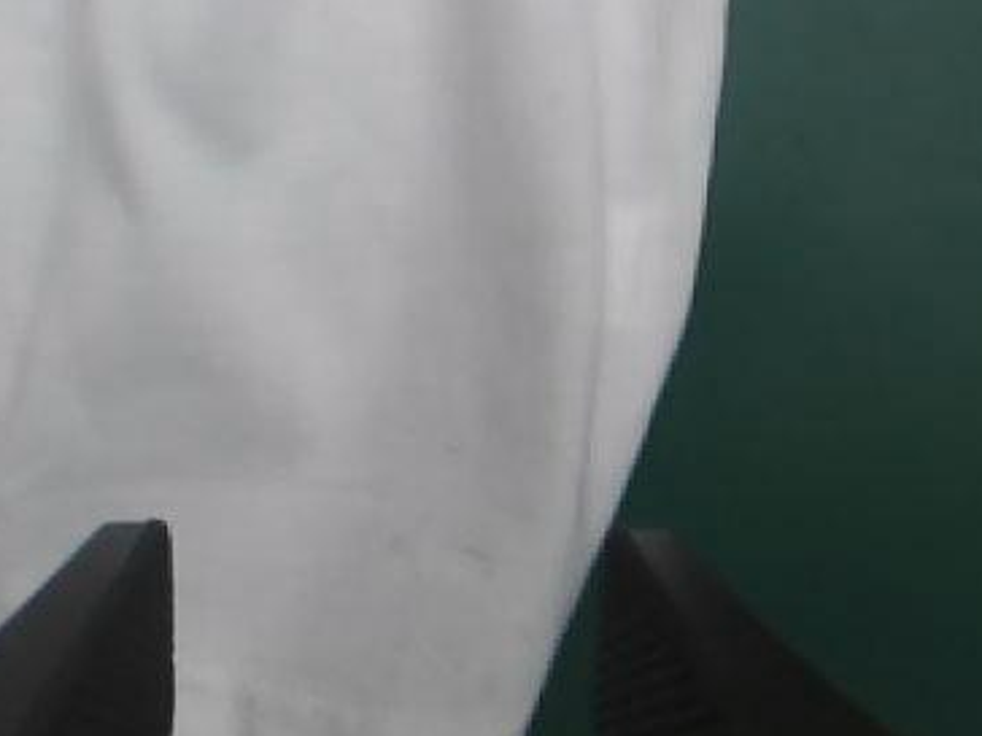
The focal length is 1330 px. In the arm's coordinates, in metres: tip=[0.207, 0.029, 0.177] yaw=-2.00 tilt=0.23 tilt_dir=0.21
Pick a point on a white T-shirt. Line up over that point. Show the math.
White T-shirt: at (82, 106)
Where the gripper would land: (457, 361)
Error right in the image ≈ -0.062 m
Error up in the image ≈ 0.040 m
Image right, in the arm's axes = (cos(yaw), sin(yaw)) = (cos(-2.00), sin(-2.00)) = (-0.416, -0.909)
Image up, in the arm's axes = (-sin(yaw), cos(yaw)) = (0.909, -0.416)
Move = error right × image right + error up × image up = -0.062 × (-0.416, -0.909) + 0.040 × (0.909, -0.416) = (0.062, 0.040) m
Target = tip + move = (0.207, 0.029) + (0.062, 0.040) = (0.269, 0.069) m
Distance to move = √(0.062² + 0.040²) = 0.074 m
Lined up already (within 0.02 m)? 0.074 ≥ 0.02, so no
